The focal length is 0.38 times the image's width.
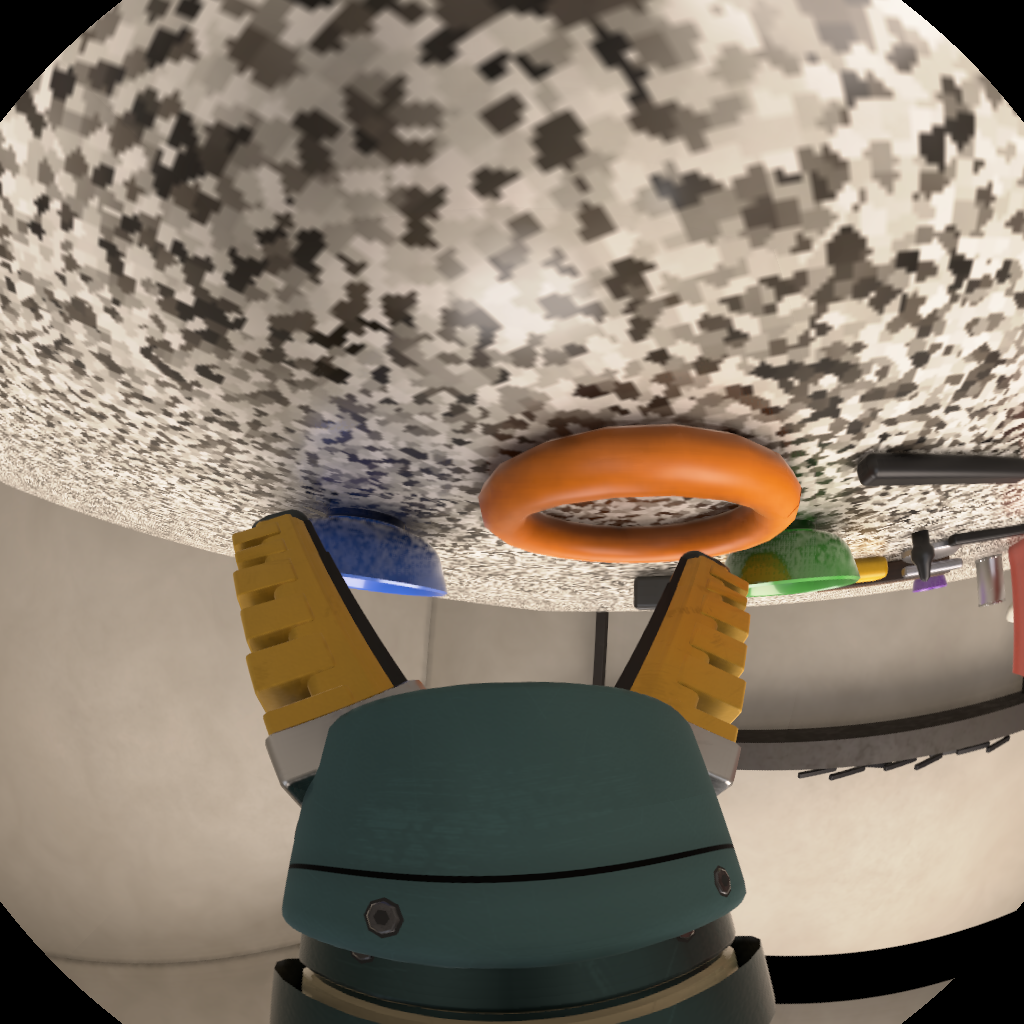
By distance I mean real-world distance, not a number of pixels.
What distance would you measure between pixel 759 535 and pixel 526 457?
0.08m

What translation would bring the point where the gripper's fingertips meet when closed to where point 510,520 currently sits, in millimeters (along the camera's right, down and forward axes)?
(4, -17, -9)

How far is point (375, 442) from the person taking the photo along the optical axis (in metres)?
0.10

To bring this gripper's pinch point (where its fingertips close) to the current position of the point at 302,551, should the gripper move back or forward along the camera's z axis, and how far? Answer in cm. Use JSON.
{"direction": "back", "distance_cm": 3.3}

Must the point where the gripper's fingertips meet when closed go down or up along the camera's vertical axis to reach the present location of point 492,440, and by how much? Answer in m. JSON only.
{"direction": "up", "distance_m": 0.037}

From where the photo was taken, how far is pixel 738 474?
0.07m

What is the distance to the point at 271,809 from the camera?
120.8 centimetres

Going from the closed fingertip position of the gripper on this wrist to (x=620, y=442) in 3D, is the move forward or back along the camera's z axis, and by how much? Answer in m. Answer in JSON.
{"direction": "back", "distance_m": 0.040}

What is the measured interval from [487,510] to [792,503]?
8.5cm

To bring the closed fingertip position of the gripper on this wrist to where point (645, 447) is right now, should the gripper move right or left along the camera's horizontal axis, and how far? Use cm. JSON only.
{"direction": "right", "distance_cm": 3.1}

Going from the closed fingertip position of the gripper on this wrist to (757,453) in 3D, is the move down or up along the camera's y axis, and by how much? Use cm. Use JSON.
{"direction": "up", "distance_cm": 3.2}

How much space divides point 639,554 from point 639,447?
91mm

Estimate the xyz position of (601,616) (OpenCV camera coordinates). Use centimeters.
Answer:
(36.4, 42.5, 150.9)

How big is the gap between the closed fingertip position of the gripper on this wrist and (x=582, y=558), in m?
0.05

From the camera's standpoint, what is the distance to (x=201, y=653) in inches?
46.31

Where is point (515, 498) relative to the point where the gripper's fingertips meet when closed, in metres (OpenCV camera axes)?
(0.005, -0.023, -0.022)

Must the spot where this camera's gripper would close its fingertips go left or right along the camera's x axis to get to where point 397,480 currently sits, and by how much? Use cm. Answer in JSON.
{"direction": "left", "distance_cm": 3.5}

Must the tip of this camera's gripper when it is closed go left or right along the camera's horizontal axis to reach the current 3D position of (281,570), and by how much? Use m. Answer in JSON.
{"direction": "left", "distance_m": 0.047}

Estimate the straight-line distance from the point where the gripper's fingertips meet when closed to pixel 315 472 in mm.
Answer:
73

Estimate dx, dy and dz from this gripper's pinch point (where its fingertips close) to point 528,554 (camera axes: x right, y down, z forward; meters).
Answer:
(0.015, 0.008, 0.128)
